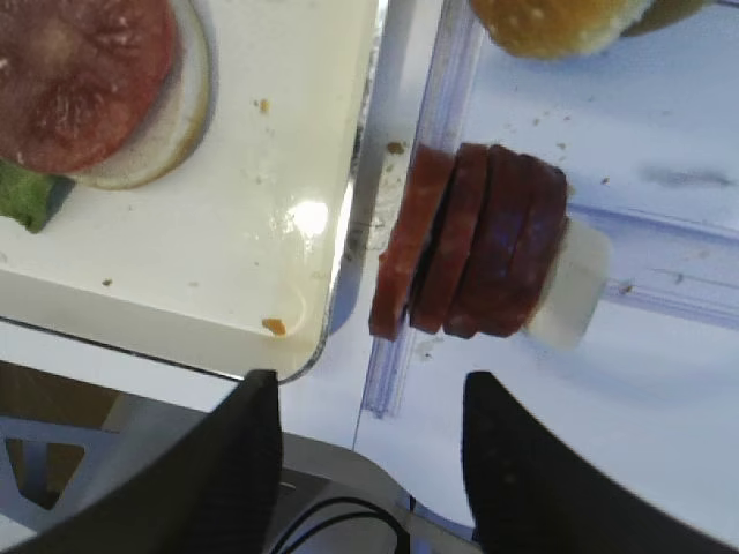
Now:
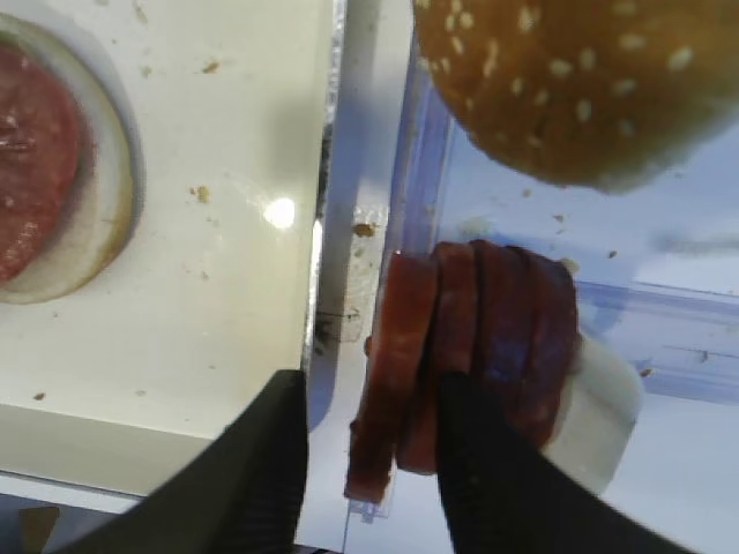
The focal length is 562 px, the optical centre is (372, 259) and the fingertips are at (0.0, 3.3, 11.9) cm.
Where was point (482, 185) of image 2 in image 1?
[498, 112]
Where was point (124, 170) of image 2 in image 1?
[204, 76]
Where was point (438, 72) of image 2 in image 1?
out of view
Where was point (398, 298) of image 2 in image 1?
[423, 167]
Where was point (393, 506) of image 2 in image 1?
[401, 405]
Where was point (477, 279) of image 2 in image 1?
[488, 163]
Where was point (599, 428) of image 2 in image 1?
[577, 288]
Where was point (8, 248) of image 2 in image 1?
[109, 129]
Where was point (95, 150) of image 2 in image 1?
[184, 55]
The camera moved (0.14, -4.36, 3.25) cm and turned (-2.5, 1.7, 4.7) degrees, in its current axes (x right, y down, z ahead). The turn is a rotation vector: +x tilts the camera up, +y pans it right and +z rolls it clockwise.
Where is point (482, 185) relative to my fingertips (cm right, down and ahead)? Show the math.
In image 1: (498, 112)
Lens distortion: small
With the camera's turn undone = (498, 112) rotated by (2.5, -1.7, -4.7) degrees = (469, 77)
Disparity in y = 77 − 185 = -108 px
Pixels from centre = 77 − 259 = -182 px
Depth = (focal length × move down − pixels from centre × move ahead) / disparity = (562 × (-4.36) − (-182) × 3.25) / (-108) = (-2450.32 − (-591.5)) / (-108) = -1858.82 / (-108) = 17.2 cm
Right of the camera = (x − centre x) × depth / focal length = (482 − 372) × 17.2 / 562 = 3.4 cm
Down from the camera = (y − centre y) × depth / focal length = (185 − 259) × 17.2 / 562 = -2.3 cm
From the fingertips = (right, down, depth) − fingertips = (3.4, -2.3, 17.2) − (0.0, 3.3, 11.9) = (3.4, -5.6, 5.3) cm
Between the fingers? no
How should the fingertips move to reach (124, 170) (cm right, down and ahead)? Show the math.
In image 1: (204, 76)
Lens distortion: small
With the camera's turn undone = (204, 76) rotated by (2.5, -1.7, -4.7) degrees = (167, 62)
Disparity in y = 62 − 170 = -108 px
Pixels from centre = 62 − 259 = -197 px
Depth = (focal length × move down − pixels from centre × move ahead) / disparity = (562 × (-4.36) − (-197) × 3.25) / (-108) = (-2450.32 − (-640.25)) / (-108) = -1810.07 / (-108) = 16.8 cm
Right of the camera = (x − centre x) × depth / focal length = (124 − 372) × 16.8 / 562 = -7.4 cm
Down from the camera = (y − centre y) × depth / focal length = (170 − 259) × 16.8 / 562 = -2.7 cm
From the fingertips = (right, down, depth) − fingertips = (-7.4, -2.7, 16.8) − (0.0, 3.3, 11.9) = (-7.4, -6.0, 4.9) cm
Between the fingers? no
